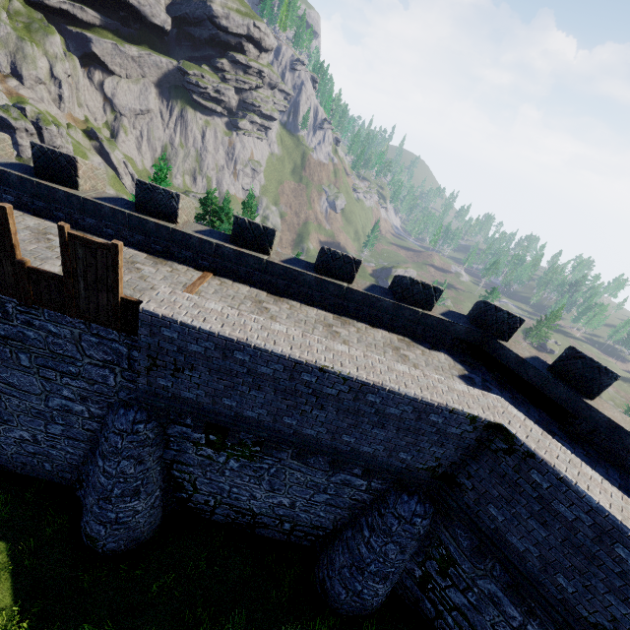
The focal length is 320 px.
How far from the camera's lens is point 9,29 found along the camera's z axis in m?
52.9

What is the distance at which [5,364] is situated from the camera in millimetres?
8227

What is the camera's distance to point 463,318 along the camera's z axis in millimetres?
11102

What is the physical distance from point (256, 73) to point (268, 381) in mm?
94682

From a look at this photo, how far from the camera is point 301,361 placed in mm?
6633

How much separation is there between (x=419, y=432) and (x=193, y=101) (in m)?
93.3

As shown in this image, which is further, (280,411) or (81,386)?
(81,386)

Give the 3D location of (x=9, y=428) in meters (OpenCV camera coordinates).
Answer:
(-9.42, 3.51, 9.71)

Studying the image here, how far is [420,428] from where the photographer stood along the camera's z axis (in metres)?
7.32

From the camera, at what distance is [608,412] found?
29.3ft

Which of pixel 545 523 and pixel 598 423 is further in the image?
pixel 598 423

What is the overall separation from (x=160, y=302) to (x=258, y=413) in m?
3.39

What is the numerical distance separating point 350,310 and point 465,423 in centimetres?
490

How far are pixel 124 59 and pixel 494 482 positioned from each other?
3644 inches

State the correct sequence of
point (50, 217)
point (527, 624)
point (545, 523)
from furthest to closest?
point (50, 217) → point (527, 624) → point (545, 523)

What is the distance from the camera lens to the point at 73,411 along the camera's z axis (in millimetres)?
9000

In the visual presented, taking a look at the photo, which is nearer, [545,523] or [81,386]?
[545,523]

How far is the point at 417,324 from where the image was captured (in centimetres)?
1073

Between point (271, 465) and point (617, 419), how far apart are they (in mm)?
9884

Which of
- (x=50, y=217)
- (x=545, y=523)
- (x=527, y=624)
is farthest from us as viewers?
(x=50, y=217)

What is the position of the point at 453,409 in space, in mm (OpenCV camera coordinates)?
(3037, 2065, 6918)

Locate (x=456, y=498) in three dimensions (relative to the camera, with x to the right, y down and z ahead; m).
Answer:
(3.60, 4.68, 8.02)

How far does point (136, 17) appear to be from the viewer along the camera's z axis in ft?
212
